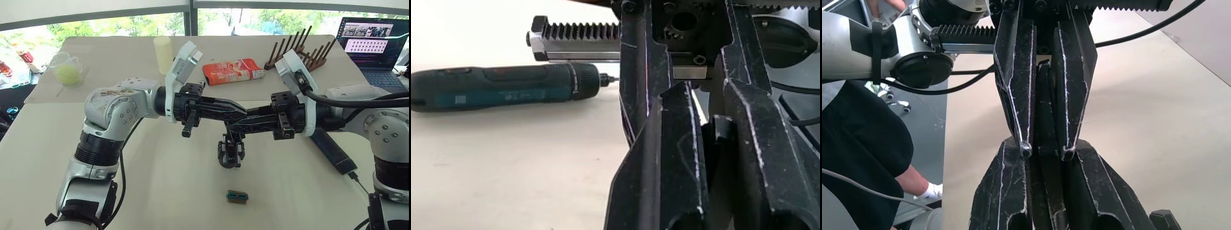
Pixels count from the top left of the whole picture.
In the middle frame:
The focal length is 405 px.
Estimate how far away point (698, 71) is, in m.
0.143
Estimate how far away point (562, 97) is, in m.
0.402
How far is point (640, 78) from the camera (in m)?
0.110
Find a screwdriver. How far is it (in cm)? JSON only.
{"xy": [501, 86], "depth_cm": 36.6}
